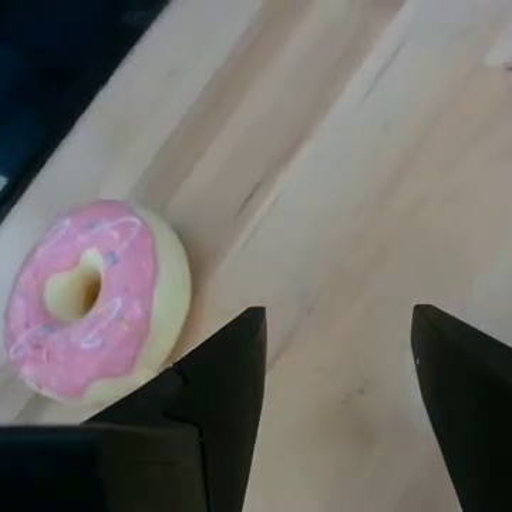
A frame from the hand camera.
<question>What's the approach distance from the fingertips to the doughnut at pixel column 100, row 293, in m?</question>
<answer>roughly 0.074 meters</answer>
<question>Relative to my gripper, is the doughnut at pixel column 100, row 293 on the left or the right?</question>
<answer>left</answer>
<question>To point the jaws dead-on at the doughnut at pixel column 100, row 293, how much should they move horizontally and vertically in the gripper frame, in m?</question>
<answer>0.093 meters left, 0.025 meters down</answer>
